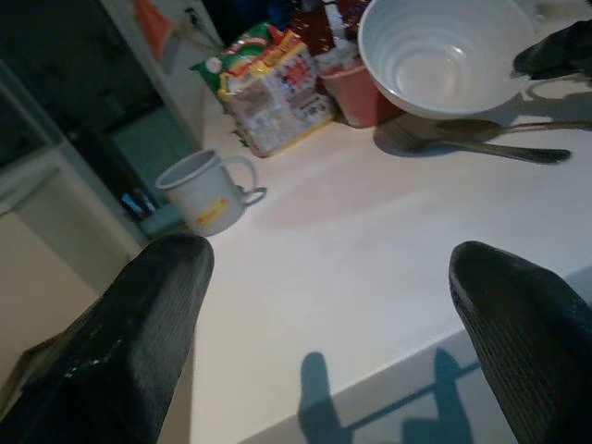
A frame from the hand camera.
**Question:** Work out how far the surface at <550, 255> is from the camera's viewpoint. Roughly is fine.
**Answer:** Depth: 224 millimetres.

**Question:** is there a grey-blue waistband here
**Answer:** no

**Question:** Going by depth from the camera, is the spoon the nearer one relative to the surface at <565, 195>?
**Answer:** no

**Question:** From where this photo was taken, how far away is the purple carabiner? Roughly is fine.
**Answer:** There isn't a purple carabiner in this view.

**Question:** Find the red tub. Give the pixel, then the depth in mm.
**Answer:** <355, 88>, 470 millimetres

